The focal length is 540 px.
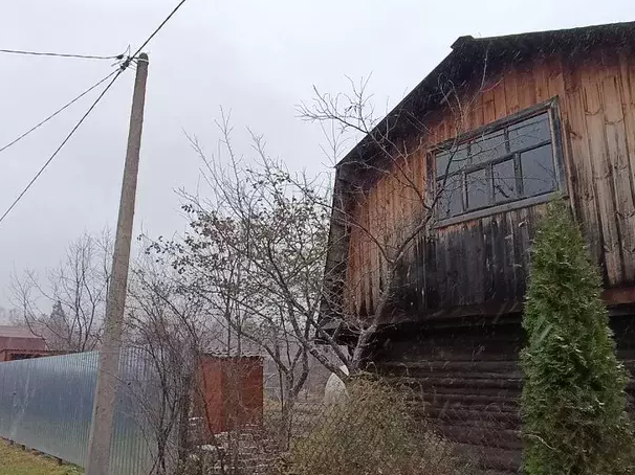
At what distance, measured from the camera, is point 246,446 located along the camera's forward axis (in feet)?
18.0

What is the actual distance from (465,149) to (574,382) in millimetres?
4438

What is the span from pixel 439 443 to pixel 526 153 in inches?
170

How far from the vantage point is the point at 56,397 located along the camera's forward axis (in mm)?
11465

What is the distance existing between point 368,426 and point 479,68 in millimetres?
5885

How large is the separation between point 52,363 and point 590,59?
11.9m

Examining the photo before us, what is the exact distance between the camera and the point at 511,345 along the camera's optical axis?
283 inches

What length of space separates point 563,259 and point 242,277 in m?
3.87

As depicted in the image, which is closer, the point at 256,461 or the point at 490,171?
the point at 256,461

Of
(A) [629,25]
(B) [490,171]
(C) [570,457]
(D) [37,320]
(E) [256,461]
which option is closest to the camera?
(C) [570,457]

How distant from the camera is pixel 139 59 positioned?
333 inches

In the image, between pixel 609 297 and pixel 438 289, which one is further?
pixel 438 289

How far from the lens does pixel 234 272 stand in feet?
23.5

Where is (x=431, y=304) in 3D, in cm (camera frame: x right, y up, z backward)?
(159, -97, -772)

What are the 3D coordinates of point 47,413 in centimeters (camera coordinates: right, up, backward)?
(-618, -403, -1175)

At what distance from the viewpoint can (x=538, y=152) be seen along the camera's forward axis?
7.32m

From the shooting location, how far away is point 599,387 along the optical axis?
14.2ft

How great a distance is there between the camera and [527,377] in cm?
471

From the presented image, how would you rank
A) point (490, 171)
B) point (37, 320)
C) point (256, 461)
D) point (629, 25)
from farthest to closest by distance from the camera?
point (37, 320) > point (490, 171) > point (629, 25) > point (256, 461)

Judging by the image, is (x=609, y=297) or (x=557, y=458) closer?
(x=557, y=458)

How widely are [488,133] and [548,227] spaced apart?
310 centimetres

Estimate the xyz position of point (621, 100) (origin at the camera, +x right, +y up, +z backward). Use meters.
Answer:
(3.44, 1.52, -6.63)

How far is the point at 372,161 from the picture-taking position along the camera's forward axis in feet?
30.0
